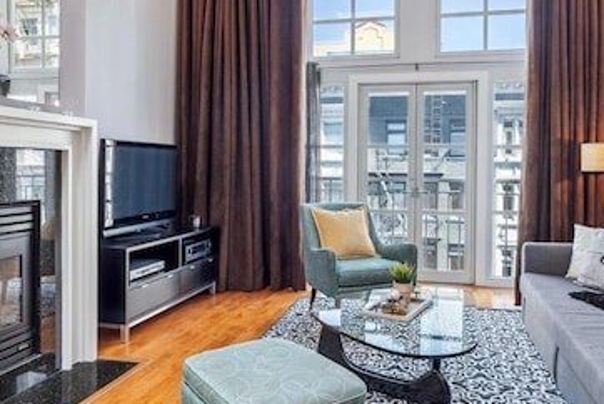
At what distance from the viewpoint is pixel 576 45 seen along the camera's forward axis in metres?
3.85

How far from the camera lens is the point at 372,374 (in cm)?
265

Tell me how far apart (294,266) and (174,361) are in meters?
1.69

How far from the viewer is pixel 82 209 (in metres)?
3.06

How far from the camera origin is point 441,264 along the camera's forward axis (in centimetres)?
482

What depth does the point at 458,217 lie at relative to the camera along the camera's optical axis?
15.5 feet

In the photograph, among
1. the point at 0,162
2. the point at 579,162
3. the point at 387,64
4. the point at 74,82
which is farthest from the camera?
the point at 387,64

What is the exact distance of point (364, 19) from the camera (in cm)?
479

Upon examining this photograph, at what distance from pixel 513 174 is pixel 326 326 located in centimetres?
277

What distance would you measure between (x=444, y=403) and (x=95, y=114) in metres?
2.82

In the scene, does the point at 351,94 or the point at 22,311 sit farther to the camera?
the point at 351,94

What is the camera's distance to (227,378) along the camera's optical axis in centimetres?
191

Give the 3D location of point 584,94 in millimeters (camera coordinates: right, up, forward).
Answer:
(2228, 850, 3877)

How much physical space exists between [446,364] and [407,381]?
429 millimetres

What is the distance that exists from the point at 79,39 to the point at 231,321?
2.19 metres

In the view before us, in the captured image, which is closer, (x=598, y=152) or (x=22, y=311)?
(x=22, y=311)

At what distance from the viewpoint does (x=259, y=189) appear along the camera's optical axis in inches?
181

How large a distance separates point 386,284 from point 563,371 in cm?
136

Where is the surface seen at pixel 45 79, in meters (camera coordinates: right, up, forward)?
(-1.45, 0.70, 2.90)

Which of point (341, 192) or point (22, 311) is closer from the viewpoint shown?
point (22, 311)

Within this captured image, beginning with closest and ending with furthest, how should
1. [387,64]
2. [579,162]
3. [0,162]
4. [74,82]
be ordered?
[0,162] → [74,82] → [579,162] → [387,64]

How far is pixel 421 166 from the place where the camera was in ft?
15.6

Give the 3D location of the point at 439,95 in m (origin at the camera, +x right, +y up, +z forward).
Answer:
(1.29, 0.99, 4.65)
